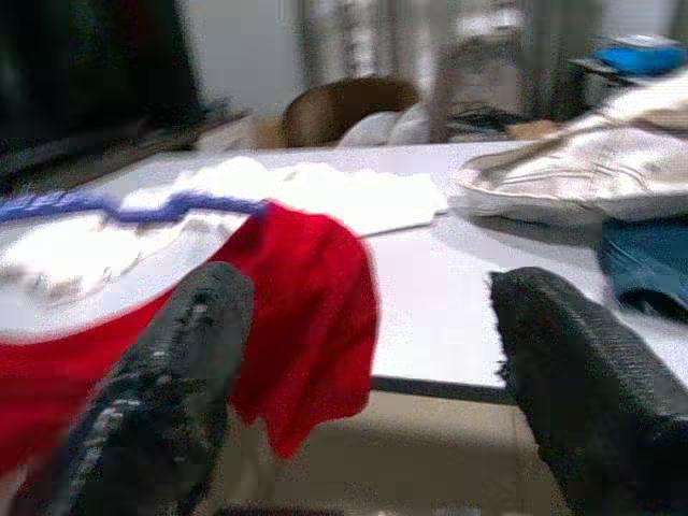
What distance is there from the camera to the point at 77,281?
489mm

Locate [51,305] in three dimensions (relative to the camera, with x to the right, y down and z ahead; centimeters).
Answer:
(-31.5, 5.7, 46.6)

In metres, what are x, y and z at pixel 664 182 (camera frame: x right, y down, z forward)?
(0.340, -0.075, 0.448)

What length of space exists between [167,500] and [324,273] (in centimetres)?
15.3

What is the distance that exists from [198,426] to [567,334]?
0.06 m

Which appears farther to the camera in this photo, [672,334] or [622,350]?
[672,334]

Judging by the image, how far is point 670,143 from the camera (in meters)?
0.44

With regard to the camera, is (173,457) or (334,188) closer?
(173,457)

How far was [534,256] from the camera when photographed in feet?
1.50

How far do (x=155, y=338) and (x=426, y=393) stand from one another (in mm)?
277

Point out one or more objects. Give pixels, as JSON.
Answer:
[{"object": "red cloth", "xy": [313, 312]}]

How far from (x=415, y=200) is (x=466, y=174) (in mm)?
79

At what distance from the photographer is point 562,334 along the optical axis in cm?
7.4

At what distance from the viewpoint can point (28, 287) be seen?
0.50 metres

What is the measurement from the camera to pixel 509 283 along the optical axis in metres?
0.09

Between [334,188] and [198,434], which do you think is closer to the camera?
[198,434]

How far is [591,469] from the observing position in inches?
2.64

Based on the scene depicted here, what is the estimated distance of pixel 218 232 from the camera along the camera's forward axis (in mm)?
610
